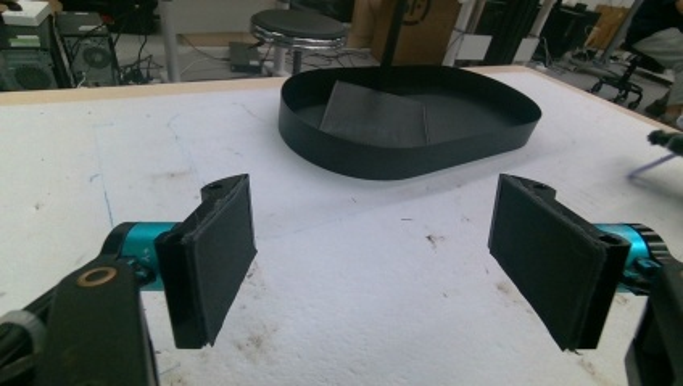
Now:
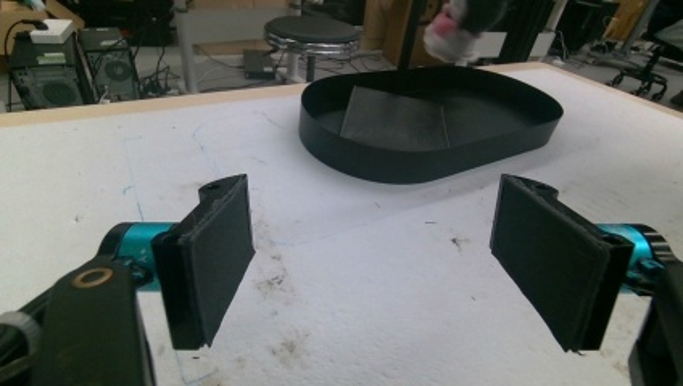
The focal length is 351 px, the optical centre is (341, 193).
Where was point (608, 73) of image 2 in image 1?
[588, 80]
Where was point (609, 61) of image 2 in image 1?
[589, 69]
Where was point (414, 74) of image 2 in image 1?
[398, 72]
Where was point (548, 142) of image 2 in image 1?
[526, 143]
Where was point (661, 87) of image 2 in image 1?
[637, 96]
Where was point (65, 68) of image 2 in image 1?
[39, 52]
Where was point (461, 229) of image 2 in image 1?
[437, 226]
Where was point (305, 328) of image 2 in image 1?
[273, 323]
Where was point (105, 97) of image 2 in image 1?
[82, 84]
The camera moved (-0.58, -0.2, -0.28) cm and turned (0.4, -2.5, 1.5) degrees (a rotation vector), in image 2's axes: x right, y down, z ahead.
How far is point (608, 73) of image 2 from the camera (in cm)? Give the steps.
In image 1: (588, 80)
Lens distortion: small
Corrected for the turn = (588, 80) rotated by (-0.4, 2.5, -1.5) degrees = (608, 72)
Shift in y = 72 - 73 = -1 px, too small to triangulate
Depth by eye ≈ 319.5 cm
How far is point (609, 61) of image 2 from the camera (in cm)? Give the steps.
In image 1: (589, 69)
Lens distortion: small
Corrected for the turn = (589, 69) rotated by (-0.4, 2.5, -1.5) degrees = (609, 61)
Shift in x = 609 - 609 = 0 px, too small to triangulate
Depth by eye ≈ 327.5 cm
